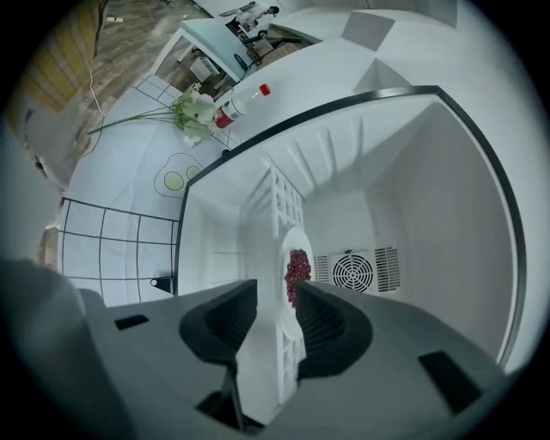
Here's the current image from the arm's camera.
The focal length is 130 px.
| pixel of the red food | (296,270) |
| the spot at (224,281) depth (centimetres) | 24.8 |
